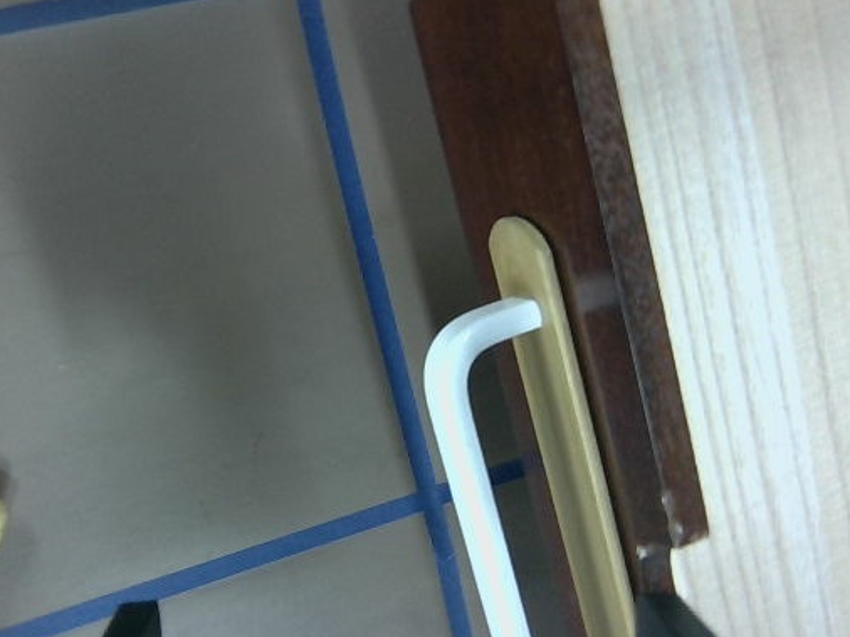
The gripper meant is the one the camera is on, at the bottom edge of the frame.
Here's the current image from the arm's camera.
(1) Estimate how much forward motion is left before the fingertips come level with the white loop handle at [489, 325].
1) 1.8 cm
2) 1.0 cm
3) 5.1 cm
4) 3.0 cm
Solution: 3
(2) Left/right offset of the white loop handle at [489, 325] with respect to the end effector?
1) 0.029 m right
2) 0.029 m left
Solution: 1
